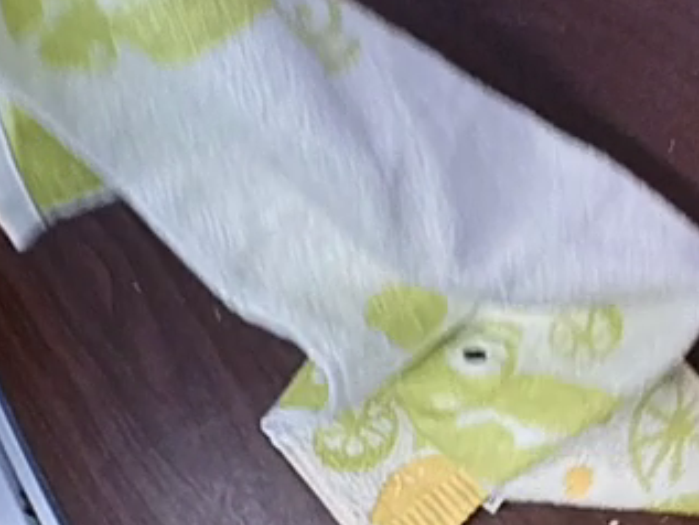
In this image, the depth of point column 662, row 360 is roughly 25.6 centimetres.
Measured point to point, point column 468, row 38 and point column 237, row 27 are 21.8 centimetres apart.
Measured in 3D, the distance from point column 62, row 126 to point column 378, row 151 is 9.0 centimetres.
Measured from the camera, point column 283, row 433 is 33.1 centimetres away.
